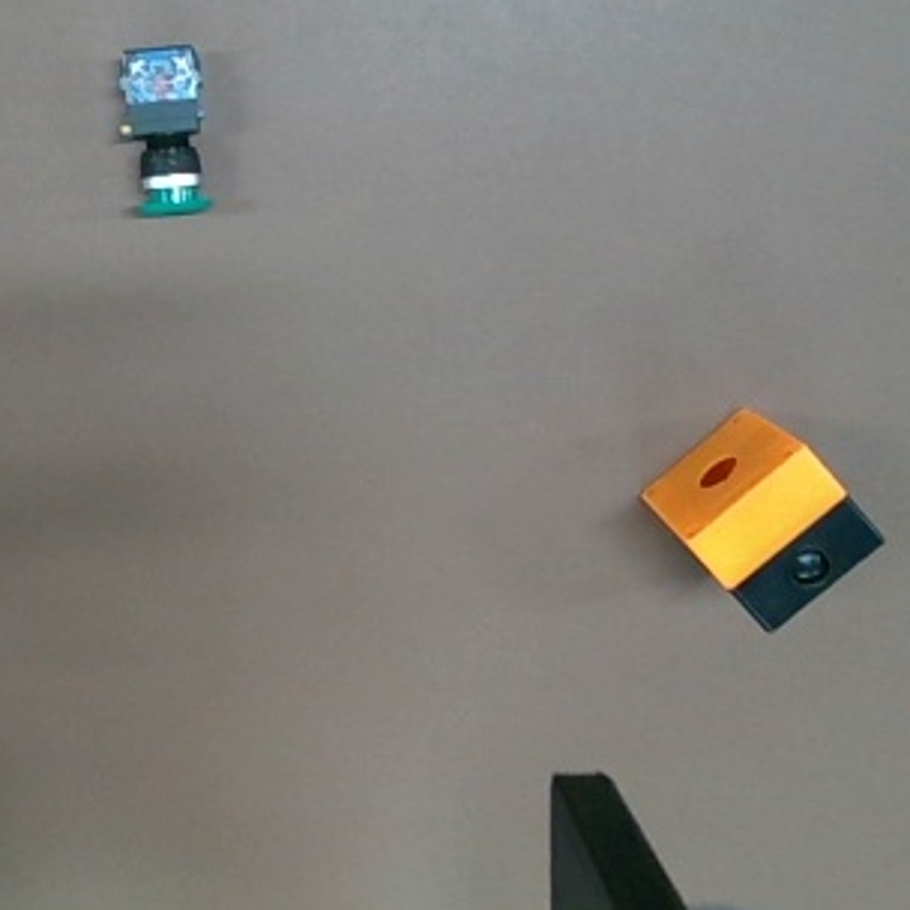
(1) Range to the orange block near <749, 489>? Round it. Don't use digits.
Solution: fifty-four centimetres
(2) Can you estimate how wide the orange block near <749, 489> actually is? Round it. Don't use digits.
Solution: seven centimetres
